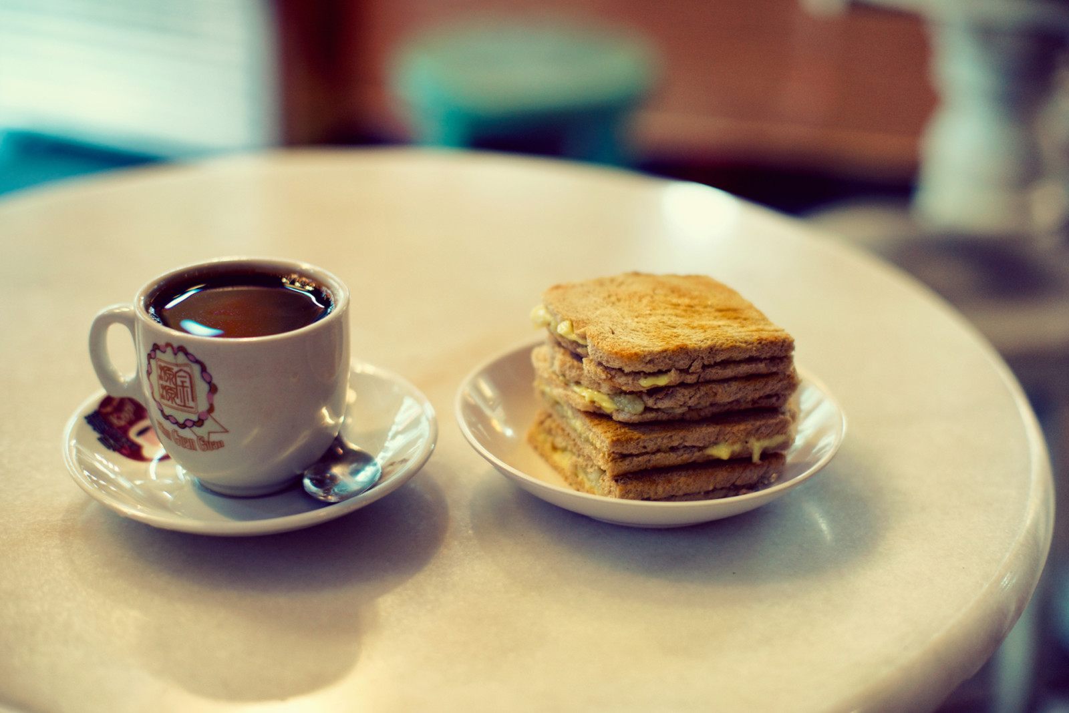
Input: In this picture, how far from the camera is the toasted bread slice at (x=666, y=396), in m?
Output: 0.479 meters.
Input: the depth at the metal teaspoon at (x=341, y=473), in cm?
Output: 49.8 centimeters.
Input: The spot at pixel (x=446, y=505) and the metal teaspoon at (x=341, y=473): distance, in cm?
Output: 4.3 centimeters.
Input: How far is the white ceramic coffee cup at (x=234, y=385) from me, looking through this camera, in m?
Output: 0.466 meters.
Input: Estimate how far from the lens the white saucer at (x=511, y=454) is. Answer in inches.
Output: 21.0 inches.
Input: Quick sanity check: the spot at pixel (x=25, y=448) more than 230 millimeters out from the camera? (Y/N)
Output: Y.
